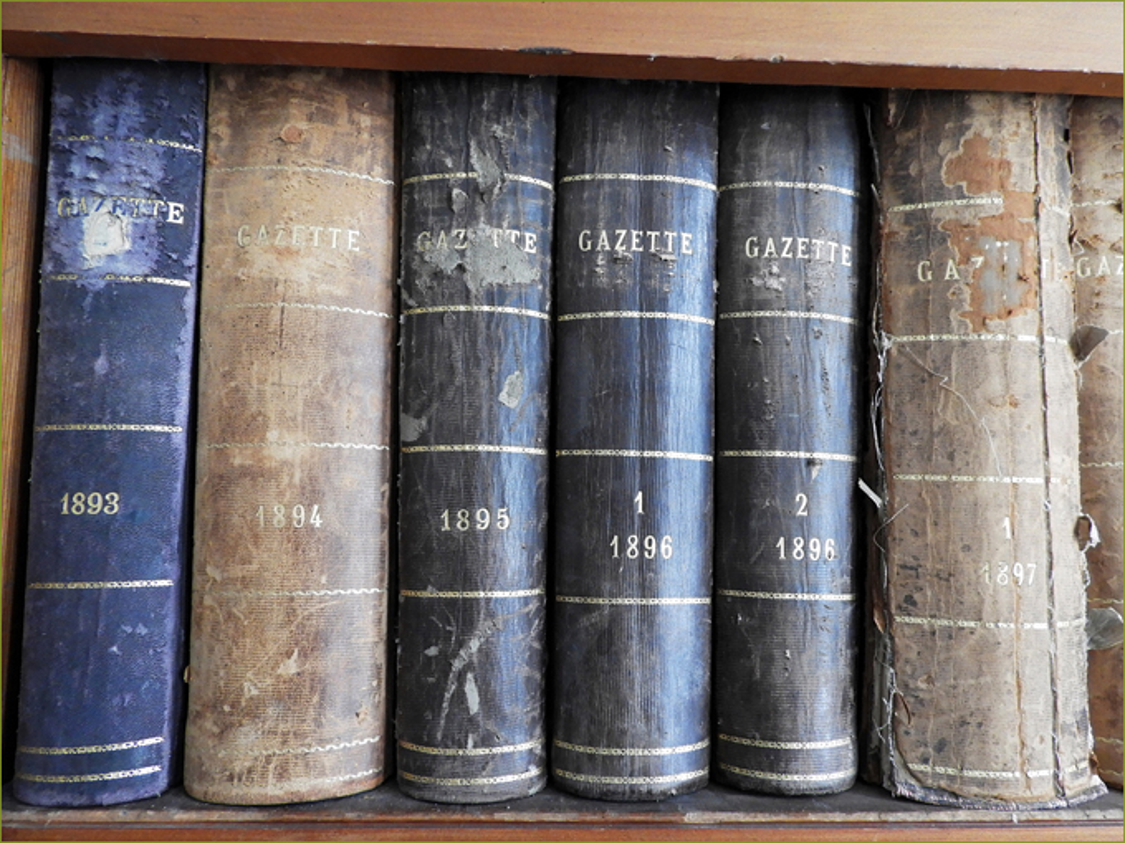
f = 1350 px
### How wide is the stained book cover located at (113, 437), so I know how far to open the claw in meters?
0.065

### How wide must the gripper open to fit around the tan leather book located at (295, 438) in meters?
0.082

### How far into the scene is the stained book cover located at (113, 437), counting from the camera in meters?
0.573

### What is the distance between the stained book cover located at (113, 437) and the tan leather book located at (295, 438), measured point to point in meters?
0.077

### Check the length of the tan leather book located at (295, 438). In meters, please.
0.316

### Give the true size of the stained book cover located at (113, 437) along its longest axis. In meters, please.
0.314

